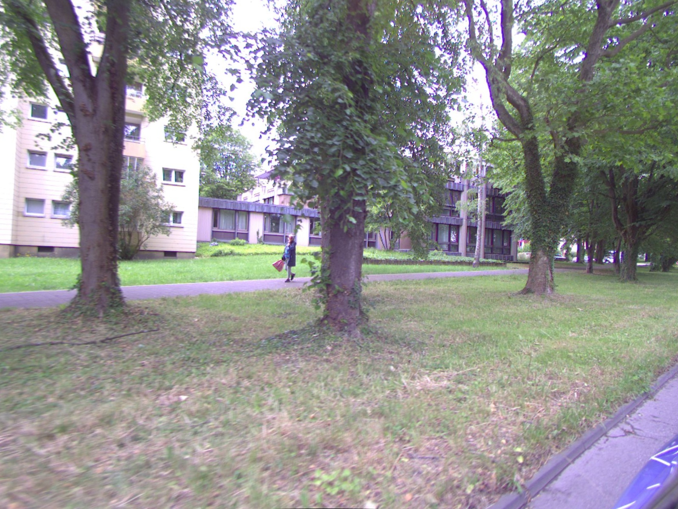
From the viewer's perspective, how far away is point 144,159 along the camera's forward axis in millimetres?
25740

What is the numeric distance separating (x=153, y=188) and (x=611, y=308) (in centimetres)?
2057

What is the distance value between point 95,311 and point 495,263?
32.2 m

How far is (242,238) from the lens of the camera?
34455mm

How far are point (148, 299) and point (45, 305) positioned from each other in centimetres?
199

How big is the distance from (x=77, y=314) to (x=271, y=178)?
3.92m

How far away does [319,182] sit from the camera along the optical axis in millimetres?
4778

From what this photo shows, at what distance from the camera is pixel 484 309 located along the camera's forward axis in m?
9.78

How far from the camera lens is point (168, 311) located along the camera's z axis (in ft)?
26.1

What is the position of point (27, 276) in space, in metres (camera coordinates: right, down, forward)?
(-10.05, 0.68, 13.29)

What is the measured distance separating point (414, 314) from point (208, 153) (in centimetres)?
734

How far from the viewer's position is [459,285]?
16.4m

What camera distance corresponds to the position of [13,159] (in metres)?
21.3

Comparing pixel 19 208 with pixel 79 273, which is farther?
pixel 19 208

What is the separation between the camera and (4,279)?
1232 cm

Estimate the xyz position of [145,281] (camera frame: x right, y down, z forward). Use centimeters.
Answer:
(-610, 81, 1307)

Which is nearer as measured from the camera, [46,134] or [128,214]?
[46,134]

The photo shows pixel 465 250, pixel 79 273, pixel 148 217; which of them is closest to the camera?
pixel 79 273

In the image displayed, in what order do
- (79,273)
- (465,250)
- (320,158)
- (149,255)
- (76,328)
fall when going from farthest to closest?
(465,250) > (149,255) > (79,273) > (76,328) > (320,158)

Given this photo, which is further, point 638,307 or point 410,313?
point 638,307

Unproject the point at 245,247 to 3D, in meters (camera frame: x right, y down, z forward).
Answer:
(-6.98, -0.53, 31.35)

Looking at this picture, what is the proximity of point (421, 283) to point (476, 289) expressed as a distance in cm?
270

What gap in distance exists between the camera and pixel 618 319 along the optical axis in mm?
8934
